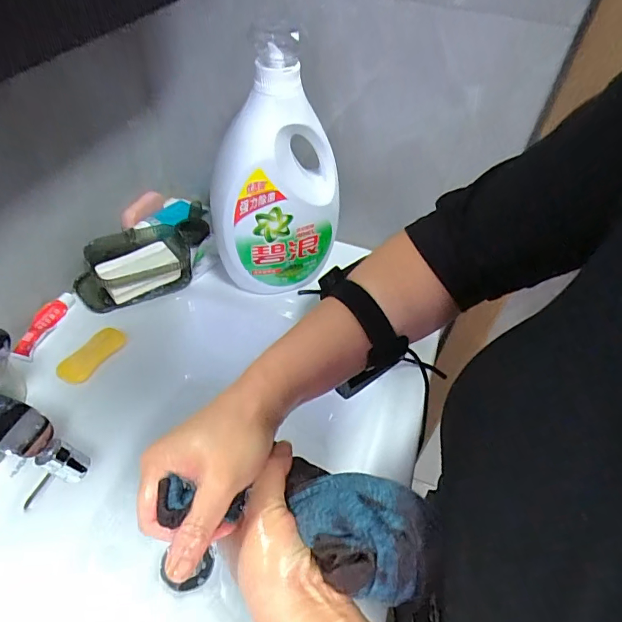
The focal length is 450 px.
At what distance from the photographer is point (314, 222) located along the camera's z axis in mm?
594

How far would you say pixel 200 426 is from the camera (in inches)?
11.80

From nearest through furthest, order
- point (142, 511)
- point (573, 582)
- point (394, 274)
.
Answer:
point (573, 582) < point (142, 511) < point (394, 274)

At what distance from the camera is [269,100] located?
47.5 centimetres

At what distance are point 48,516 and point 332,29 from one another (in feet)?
2.087

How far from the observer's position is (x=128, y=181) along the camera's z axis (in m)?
0.828

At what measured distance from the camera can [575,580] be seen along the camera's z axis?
24.8 cm

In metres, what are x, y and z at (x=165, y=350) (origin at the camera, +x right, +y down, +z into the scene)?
(-0.214, 0.058, 0.660)

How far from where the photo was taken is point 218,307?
0.676 m

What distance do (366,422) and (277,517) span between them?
0.285 meters

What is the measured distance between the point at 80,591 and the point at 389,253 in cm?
48.3

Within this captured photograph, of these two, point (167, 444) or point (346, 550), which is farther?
point (167, 444)

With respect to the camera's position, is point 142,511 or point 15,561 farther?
point 15,561

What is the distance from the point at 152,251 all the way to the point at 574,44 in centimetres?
57.7

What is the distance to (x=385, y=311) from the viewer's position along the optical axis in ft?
1.148

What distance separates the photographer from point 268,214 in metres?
0.558

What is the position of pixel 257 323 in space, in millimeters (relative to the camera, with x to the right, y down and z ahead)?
(-81, 18, 675)

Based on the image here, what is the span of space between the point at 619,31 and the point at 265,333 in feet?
1.762

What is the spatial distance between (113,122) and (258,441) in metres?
0.590

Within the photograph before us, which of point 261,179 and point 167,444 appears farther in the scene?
point 261,179

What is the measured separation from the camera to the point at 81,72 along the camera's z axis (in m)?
0.548

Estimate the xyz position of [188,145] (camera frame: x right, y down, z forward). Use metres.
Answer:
(-0.214, -0.288, 0.778)

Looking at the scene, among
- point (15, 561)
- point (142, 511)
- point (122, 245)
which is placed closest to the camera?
point (142, 511)
